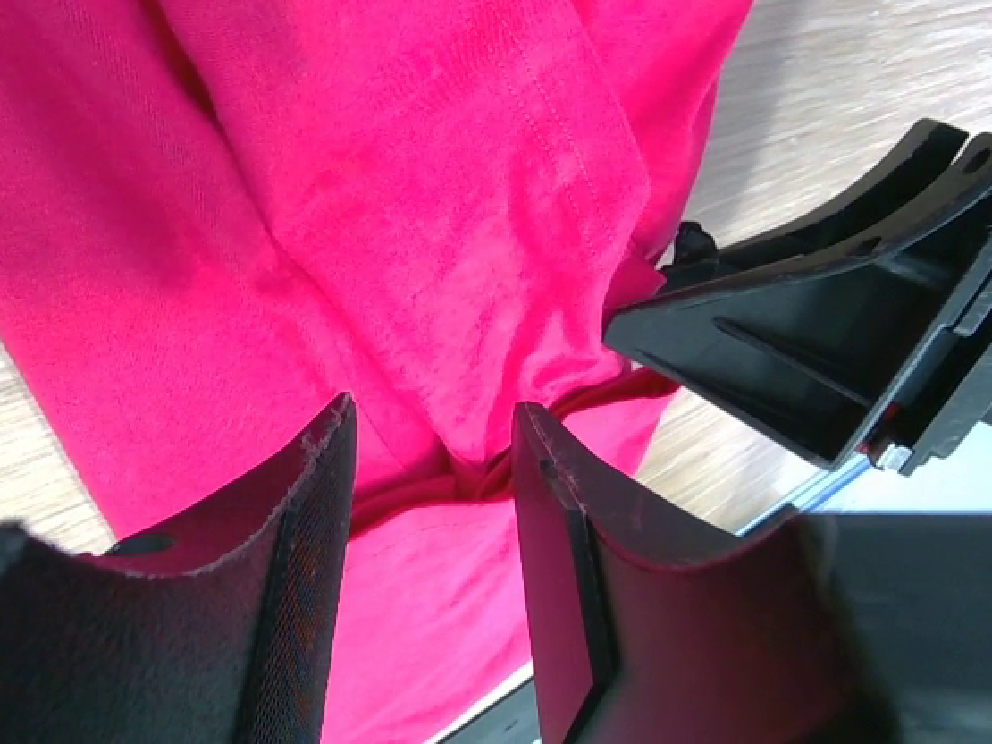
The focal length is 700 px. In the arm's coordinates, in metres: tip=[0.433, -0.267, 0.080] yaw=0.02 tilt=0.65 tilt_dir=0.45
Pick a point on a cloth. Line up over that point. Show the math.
Cloth: pixel (260, 152)
Going straight down, the gripper lands at: (330, 298)
Error right in the picture ≈ -0.013 m
Error up in the picture ≈ 0.043 m
Picture right, in the arm's axes = (cos(yaw), sin(yaw)) = (cos(0.02), sin(0.02)) = (1.000, 0.020)
Picture up, in the arm's axes = (-sin(yaw), cos(yaw)) = (-0.020, 1.000)
Move = error right · picture right + error up · picture up = -0.013 · (1.000, 0.020) + 0.043 · (-0.020, 1.000) = (-0.014, 0.043) m
New position = tip + move = (0.433, -0.267) + (-0.014, 0.043) = (0.419, -0.224) m
Distance to move = √((-0.014)² + 0.043²) = 0.045 m
Already lined up (within 0.02 m)? 0.045 ≥ 0.02, so no
